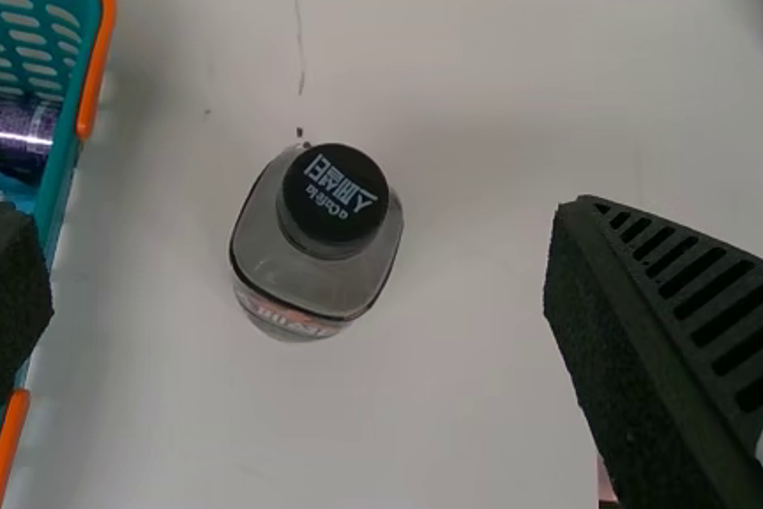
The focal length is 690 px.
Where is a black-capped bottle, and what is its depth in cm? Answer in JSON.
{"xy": [315, 239], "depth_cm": 23.3}
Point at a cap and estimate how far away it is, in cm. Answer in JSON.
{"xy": [334, 188], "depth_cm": 23.9}
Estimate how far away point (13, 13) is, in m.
0.45
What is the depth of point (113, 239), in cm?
38.8
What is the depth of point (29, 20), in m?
0.45
